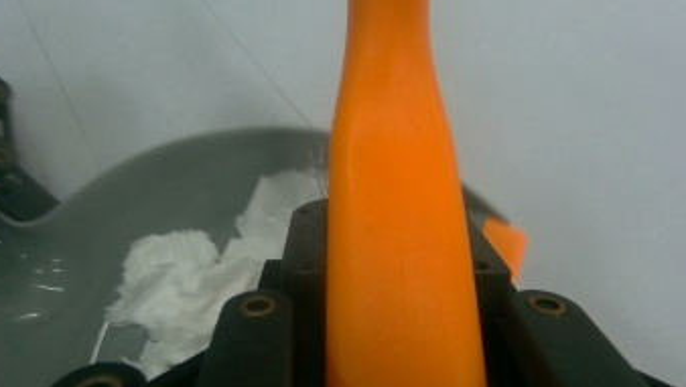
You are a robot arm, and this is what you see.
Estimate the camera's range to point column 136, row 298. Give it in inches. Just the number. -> 6.3
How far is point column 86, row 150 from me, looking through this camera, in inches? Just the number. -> 8.3
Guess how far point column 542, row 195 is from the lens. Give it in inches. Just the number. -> 7.0
